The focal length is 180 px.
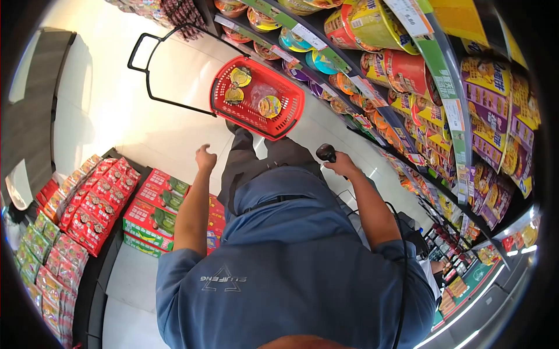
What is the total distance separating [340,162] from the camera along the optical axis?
55.1cm

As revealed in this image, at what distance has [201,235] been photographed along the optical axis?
38.1 centimetres

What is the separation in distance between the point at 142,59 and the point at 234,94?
22.30 inches

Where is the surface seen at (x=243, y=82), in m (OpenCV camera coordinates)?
(-0.149, -0.437, 0.813)

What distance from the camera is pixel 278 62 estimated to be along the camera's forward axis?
2.923ft

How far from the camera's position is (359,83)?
438mm

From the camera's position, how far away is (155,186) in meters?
1.008

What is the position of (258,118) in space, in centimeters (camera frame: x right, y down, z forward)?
(-9.1, -31.0, 105.3)

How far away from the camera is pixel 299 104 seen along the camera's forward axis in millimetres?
870

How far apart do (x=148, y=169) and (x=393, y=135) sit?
1.544m

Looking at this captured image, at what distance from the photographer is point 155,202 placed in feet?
2.999

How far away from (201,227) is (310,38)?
1.775ft

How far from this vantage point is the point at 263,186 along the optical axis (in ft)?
1.378

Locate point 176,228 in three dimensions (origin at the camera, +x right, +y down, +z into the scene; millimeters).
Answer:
(-229, 141, 365)

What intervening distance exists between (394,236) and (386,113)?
1.314 ft

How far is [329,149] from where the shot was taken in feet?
1.937
